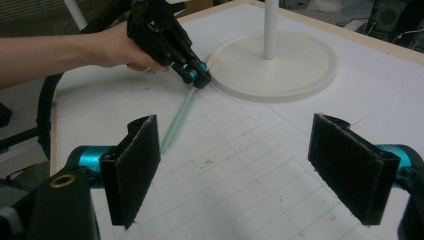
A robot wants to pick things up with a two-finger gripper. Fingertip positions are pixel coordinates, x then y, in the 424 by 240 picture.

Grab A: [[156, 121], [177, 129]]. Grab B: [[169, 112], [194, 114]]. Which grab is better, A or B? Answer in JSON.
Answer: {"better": "B", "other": "slips"}

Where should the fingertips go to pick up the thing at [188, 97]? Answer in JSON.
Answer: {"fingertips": [[173, 102], [199, 108]]}

